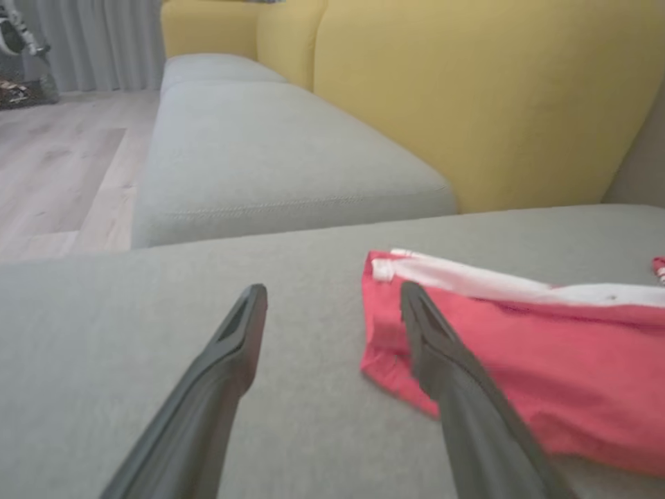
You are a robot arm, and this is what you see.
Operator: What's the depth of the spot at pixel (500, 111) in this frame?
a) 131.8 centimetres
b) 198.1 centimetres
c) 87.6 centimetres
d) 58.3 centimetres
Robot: d
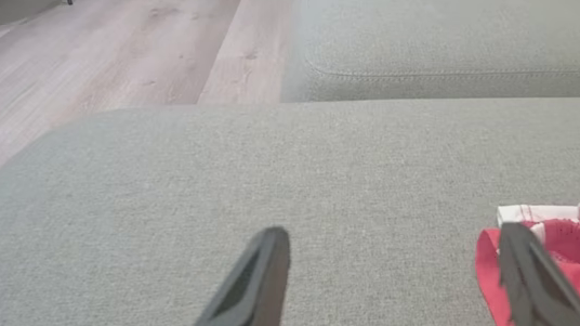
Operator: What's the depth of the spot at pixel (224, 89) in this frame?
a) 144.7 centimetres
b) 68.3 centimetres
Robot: a
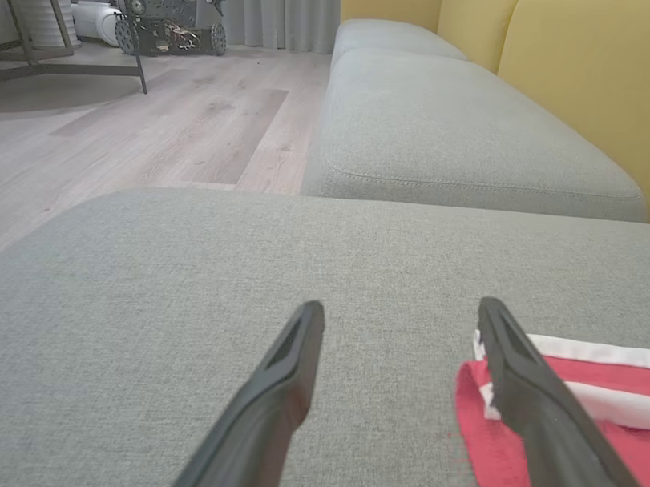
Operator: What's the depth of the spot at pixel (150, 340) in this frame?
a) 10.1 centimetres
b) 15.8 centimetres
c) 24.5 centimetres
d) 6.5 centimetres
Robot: c
